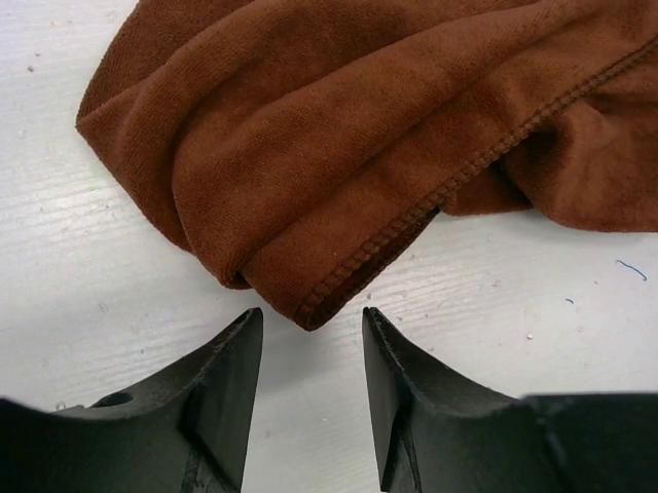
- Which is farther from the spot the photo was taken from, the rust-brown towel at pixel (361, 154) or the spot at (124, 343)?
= spot at (124, 343)
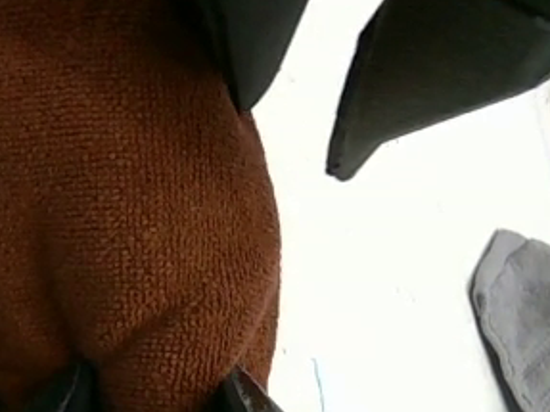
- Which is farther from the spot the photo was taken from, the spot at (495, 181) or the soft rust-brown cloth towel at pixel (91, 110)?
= spot at (495, 181)
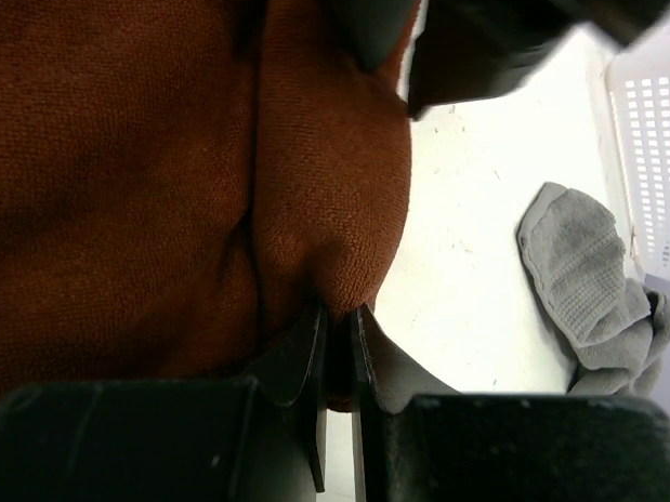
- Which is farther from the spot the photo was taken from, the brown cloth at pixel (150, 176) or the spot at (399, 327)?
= spot at (399, 327)
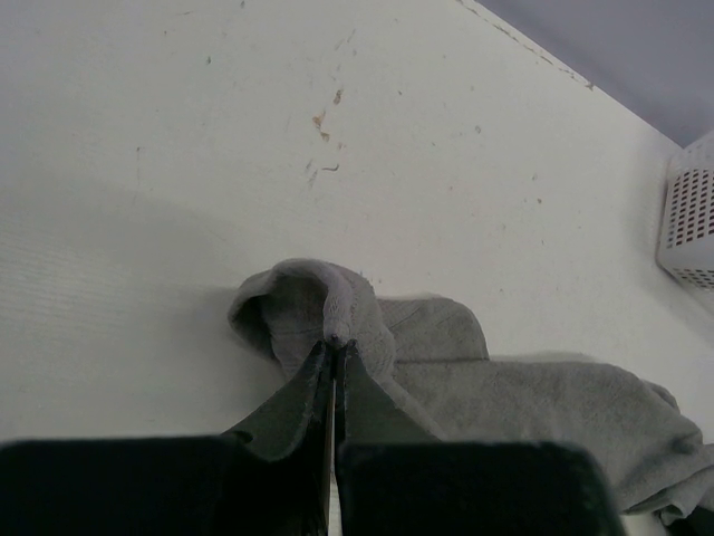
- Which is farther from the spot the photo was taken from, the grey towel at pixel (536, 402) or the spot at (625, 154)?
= spot at (625, 154)
